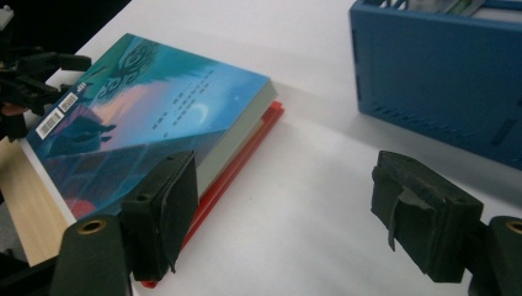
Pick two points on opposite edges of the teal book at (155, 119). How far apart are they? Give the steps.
Real size ≈ 16.6 cm
Endpoints: (71, 210), (211, 59)
Size in the image = sqrt((211 - 71)^2 + (210 - 59)^2) = 206 px
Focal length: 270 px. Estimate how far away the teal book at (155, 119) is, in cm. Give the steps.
Depth = focal length * real size / size in the image = 270 * 16.6 / 206 = 21.8 cm
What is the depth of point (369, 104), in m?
0.190
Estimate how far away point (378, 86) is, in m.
0.171
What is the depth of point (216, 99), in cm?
20.5
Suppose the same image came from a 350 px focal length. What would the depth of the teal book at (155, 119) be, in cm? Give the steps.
Depth = focal length * real size / size in the image = 350 * 16.6 / 206 = 28.2 cm
